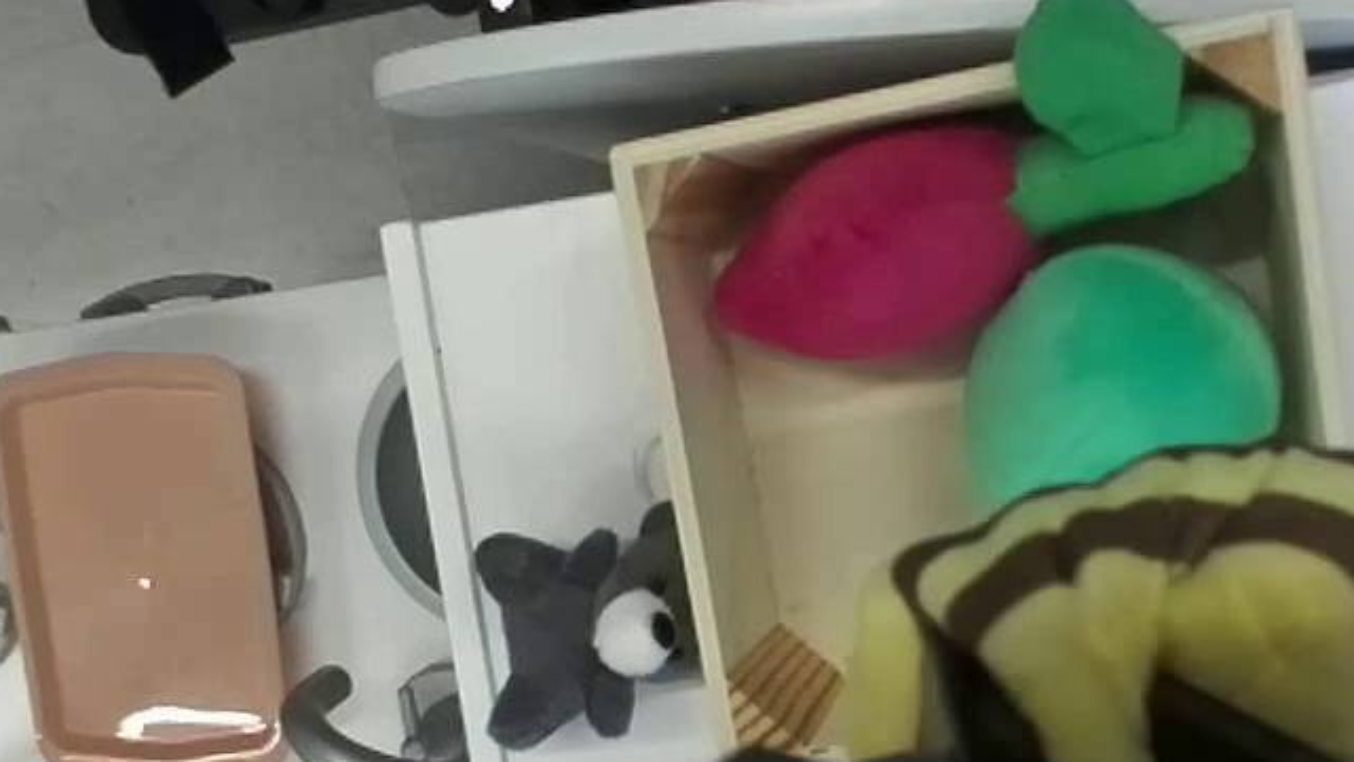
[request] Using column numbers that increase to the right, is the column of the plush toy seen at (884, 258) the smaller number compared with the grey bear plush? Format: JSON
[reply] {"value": "no"}
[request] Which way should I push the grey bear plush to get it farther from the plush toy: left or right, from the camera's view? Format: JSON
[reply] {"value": "left"}
